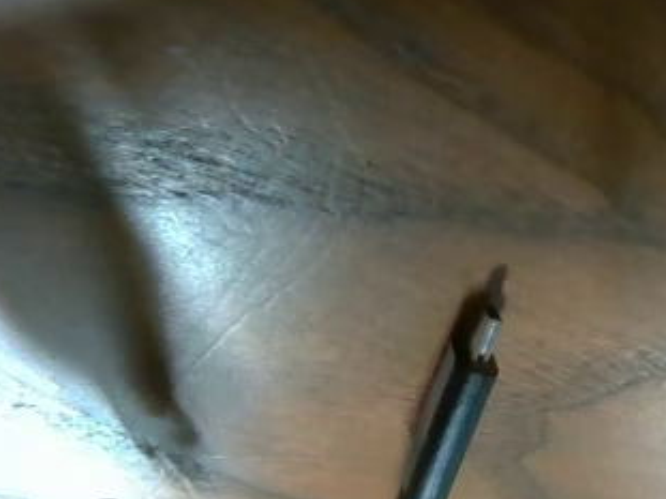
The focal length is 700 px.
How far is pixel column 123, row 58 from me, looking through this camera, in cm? It's 7.5 centimeters away.
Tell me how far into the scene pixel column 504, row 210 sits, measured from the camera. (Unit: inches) About 3.5 inches from the camera.
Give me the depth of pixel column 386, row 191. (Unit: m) The depth is 0.086 meters.
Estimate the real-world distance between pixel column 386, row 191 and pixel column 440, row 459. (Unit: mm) Just about 48 millimeters.
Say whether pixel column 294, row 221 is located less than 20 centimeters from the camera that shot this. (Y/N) Y
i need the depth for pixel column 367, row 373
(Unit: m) It's about 0.104 meters away.
